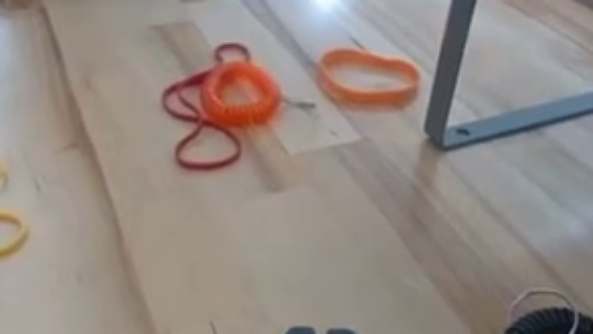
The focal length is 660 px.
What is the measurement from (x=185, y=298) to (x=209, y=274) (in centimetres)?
1.6

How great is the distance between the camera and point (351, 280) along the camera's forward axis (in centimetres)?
26.8

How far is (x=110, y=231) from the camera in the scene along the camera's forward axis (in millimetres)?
287

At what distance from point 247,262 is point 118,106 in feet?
0.48

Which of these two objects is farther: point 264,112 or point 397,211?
point 264,112

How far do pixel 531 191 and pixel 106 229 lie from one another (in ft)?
0.66

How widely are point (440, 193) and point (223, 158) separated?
0.356ft

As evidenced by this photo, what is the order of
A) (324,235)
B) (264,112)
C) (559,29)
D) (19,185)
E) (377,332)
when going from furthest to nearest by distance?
(559,29), (264,112), (19,185), (324,235), (377,332)

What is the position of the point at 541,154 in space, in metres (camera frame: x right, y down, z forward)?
(0.127, -0.005, 0.347)

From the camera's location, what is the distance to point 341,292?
0.26m

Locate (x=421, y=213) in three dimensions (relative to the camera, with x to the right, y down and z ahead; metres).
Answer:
(0.058, 0.022, 0.304)

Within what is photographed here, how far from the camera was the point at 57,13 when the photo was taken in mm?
474

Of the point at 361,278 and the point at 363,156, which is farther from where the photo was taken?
the point at 363,156

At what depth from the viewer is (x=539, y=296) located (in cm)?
26.5

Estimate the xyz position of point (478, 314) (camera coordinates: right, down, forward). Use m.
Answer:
(0.071, 0.058, 0.255)

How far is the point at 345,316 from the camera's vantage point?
0.25 metres

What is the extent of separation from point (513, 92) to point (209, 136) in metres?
0.18

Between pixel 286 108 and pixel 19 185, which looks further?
pixel 286 108

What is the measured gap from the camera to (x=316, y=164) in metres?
0.33

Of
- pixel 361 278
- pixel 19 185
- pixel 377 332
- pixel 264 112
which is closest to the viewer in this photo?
pixel 377 332

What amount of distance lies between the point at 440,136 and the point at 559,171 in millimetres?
61

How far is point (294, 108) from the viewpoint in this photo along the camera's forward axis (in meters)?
0.38

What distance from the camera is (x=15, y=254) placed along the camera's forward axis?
0.899ft
